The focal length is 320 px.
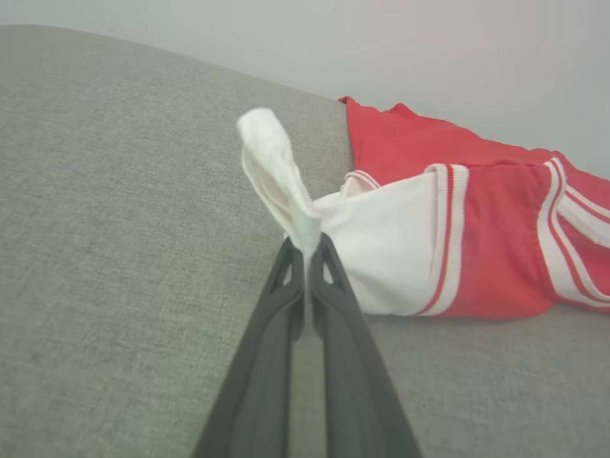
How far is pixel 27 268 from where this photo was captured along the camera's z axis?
14.2 centimetres

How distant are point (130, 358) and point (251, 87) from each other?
0.909 ft

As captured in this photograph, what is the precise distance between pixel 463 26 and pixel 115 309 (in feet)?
1.78

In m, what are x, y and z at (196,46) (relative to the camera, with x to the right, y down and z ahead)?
(-0.174, -0.291, 0.500)

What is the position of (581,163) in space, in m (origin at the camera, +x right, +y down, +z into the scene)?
(0.525, -0.123, 0.554)

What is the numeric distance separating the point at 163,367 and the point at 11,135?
0.18 m

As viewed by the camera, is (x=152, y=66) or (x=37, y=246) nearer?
(x=37, y=246)

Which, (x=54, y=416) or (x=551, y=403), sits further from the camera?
(x=551, y=403)

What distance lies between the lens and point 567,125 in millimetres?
509

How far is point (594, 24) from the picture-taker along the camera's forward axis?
0.41m

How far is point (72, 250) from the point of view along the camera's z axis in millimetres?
152

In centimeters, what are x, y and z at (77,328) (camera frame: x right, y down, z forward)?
(-9.2, 4.0, 13.1)

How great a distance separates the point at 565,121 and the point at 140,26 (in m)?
0.72

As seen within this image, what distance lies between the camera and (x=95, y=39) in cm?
32.5

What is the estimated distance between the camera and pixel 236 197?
0.20 metres

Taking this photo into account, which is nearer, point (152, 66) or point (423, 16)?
point (152, 66)

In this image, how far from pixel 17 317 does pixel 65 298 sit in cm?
1.7

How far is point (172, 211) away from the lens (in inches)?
7.07

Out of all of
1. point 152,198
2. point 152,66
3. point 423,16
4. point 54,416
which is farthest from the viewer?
point 423,16

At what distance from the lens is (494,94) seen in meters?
0.49

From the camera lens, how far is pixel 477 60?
46.2 centimetres

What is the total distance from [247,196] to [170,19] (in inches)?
17.55

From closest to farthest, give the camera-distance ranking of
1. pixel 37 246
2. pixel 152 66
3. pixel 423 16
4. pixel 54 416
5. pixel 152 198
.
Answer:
pixel 54 416 < pixel 37 246 < pixel 152 198 < pixel 152 66 < pixel 423 16
